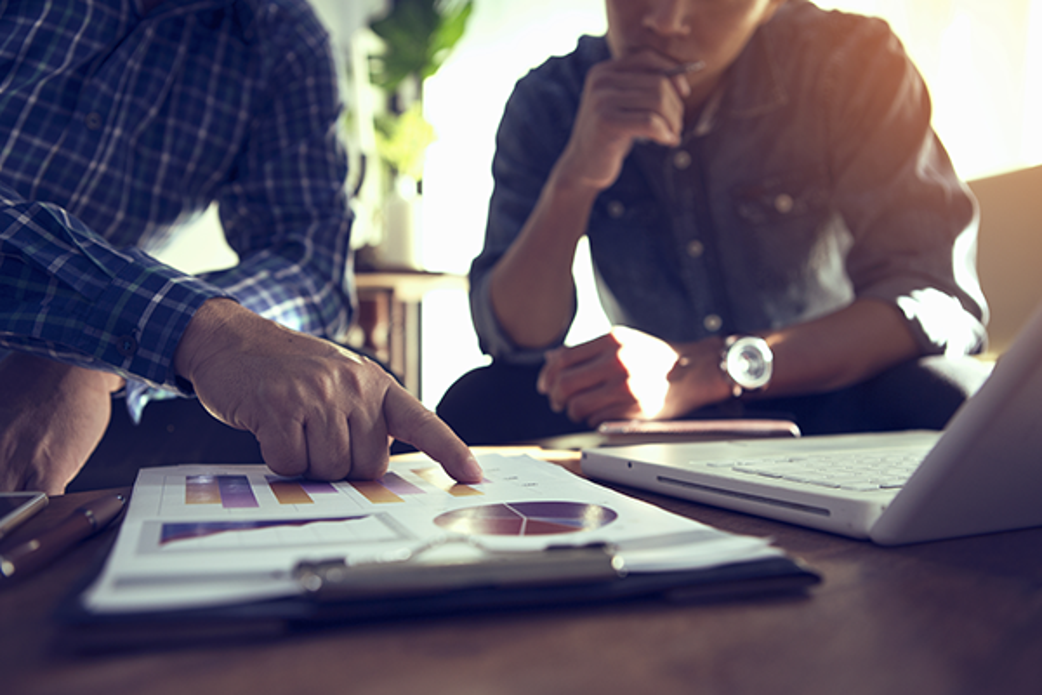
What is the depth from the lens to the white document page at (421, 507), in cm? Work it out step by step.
Edges: (82, 603), (780, 550)
True span parallel to the image plane ~ 27.6 cm
Span in the image = sqrt((780 - 82)**2 + (603 - 550)**2) = 700 px
Focal length ~ 680 px
Distance from the camera = focal length * true span / span in the image = 680 * 27.6 / 700 = 26.8 cm
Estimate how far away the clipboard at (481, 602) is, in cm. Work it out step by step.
Edges: (62, 621), (813, 583)
True span parallel to the image plane ~ 23.2 cm
Span in the image = sqrt((813 - 62)**2 + (621 - 583)**2) = 752 px
Distance from the camera = focal length * true span / span in the image = 680 * 23.2 / 752 = 21.0 cm
